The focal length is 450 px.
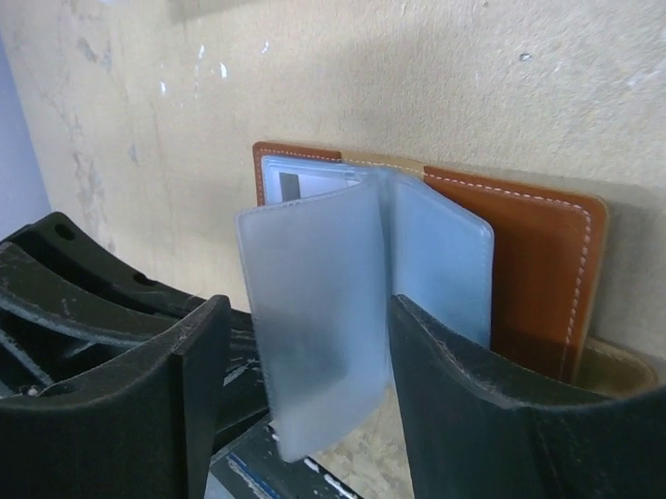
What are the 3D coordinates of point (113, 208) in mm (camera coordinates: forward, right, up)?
(413, -205, 38)

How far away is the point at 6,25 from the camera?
0.495 m

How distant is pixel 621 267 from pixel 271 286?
10.0 cm

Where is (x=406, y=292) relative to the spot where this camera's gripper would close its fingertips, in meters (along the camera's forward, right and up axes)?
(0.017, 0.035, 0.002)

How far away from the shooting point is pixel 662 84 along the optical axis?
0.355 ft

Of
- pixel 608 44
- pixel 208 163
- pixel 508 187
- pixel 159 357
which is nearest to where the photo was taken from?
pixel 159 357

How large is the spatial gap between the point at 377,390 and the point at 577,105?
121 mm

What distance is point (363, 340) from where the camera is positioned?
16.7 cm

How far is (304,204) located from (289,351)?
0.163 feet

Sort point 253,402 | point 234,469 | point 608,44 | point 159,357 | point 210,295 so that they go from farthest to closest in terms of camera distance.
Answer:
point 234,469 → point 210,295 → point 253,402 → point 608,44 → point 159,357

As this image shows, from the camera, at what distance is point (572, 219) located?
12.8 cm

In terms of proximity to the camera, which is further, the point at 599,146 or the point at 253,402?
the point at 253,402

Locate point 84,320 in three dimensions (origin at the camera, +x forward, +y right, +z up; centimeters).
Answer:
(13.3, -7.5, -2.2)

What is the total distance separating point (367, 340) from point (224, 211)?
0.138m

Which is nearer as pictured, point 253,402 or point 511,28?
point 511,28

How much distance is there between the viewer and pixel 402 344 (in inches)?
4.95

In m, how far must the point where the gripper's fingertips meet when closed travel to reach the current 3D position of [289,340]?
0.014

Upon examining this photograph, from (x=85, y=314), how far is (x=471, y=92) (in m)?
0.137

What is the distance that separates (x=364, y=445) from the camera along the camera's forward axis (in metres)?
0.237

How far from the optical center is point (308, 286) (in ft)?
0.486

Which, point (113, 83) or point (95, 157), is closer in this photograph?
point (113, 83)

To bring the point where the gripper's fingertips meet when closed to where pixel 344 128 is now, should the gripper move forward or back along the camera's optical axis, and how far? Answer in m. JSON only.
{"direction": "forward", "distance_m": 0.032}

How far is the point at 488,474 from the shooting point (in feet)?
0.218

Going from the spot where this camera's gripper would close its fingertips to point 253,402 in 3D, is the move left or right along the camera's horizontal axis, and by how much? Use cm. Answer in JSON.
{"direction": "left", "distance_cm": 2.1}

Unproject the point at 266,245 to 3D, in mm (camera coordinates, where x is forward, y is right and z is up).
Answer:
(139, -21, 1)

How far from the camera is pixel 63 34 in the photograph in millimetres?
374

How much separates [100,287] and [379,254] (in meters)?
0.098
